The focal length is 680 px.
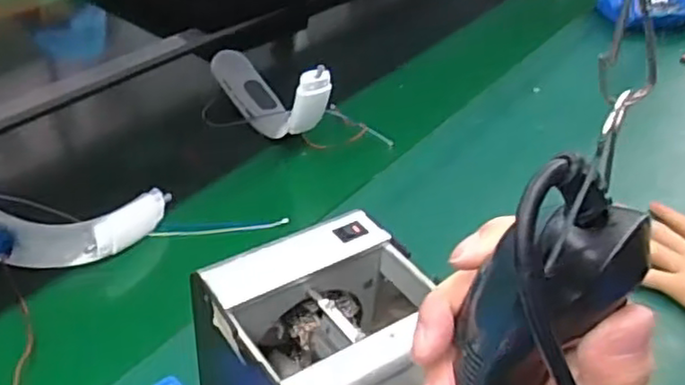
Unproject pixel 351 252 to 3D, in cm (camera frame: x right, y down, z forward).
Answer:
(0.6, 3.8, 44.0)

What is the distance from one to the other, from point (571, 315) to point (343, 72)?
2.017 metres

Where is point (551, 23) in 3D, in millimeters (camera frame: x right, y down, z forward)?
(369, -298, 1206)

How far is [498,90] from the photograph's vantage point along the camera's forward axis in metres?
1.016

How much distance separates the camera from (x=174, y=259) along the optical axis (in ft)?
2.358

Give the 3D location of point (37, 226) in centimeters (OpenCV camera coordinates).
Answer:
(-28.5, 3.2, 63.7)

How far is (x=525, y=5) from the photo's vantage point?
128.2 cm

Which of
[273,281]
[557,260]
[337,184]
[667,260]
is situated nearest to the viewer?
[557,260]

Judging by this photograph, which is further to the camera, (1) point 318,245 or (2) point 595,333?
(1) point 318,245

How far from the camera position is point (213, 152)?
5.500ft

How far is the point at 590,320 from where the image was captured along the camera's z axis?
20.8 centimetres

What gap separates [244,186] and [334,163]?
113mm

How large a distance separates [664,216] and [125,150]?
4.150 feet

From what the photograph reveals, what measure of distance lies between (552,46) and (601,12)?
262 millimetres

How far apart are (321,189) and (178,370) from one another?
0.342 meters

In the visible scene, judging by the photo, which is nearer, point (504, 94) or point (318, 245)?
point (318, 245)

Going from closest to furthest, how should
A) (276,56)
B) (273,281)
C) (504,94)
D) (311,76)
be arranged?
(273,281)
(311,76)
(504,94)
(276,56)

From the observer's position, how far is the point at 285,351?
1.607ft

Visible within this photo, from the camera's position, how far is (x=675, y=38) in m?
1.275

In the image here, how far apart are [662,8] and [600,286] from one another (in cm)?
126.0

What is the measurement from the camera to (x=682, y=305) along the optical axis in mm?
617

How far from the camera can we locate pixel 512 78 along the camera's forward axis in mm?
1029
